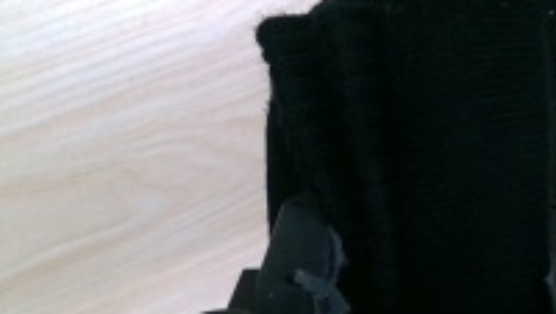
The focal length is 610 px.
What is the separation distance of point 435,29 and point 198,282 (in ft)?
0.802

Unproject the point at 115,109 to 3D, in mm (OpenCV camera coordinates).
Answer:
(-78, -22, 312)

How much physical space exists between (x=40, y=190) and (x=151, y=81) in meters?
0.077

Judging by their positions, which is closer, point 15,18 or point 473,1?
point 473,1

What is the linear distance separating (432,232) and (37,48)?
0.925 ft

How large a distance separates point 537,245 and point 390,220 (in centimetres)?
2.0

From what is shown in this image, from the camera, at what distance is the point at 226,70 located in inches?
11.99

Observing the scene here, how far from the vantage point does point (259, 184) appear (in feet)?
0.983

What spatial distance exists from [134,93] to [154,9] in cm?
4.1

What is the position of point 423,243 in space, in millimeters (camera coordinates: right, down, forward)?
(20, 12, 80)

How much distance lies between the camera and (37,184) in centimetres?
31.6

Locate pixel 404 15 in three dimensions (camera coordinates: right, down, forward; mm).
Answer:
(17, -19, 81)

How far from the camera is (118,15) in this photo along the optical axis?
313mm

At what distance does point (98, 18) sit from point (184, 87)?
0.176 feet

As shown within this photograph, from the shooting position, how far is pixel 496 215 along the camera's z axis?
0.252ft

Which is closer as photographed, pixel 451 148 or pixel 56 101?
pixel 451 148

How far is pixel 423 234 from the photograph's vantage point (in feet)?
0.261

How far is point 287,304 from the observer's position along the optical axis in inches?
3.07

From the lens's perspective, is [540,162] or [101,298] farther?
[101,298]

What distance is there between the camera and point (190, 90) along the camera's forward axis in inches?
12.08

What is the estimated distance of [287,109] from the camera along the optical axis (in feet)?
0.301
